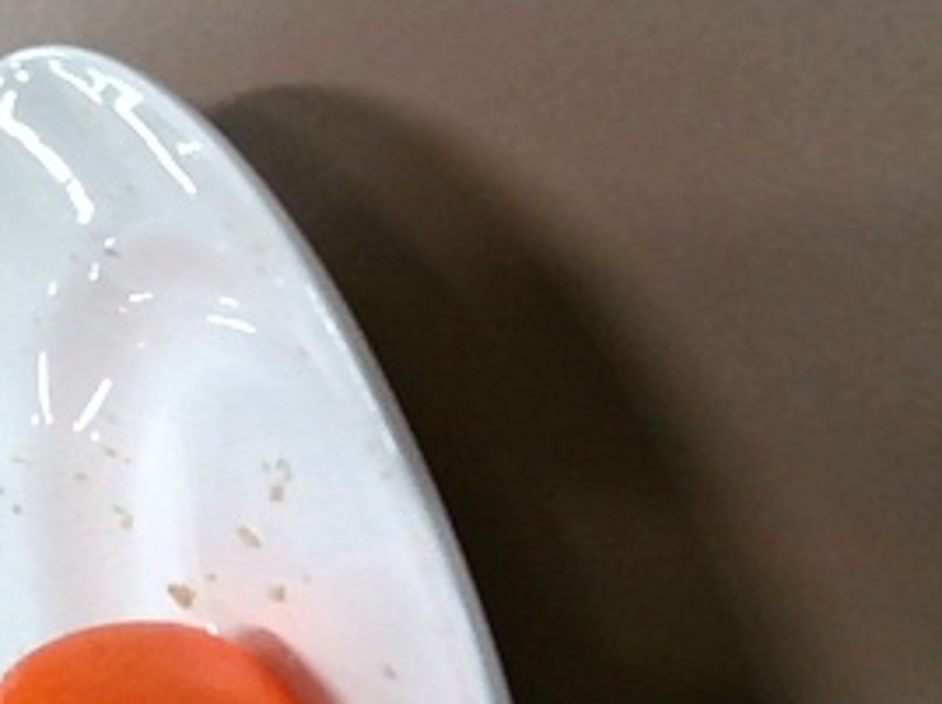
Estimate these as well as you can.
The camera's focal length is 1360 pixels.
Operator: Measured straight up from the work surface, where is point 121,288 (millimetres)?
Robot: 16
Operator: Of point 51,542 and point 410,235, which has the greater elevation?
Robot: point 51,542
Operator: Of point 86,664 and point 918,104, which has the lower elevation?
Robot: point 918,104
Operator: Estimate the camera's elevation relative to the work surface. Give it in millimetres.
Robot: 115
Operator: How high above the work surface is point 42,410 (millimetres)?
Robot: 21
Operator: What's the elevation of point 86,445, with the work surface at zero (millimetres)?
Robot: 15
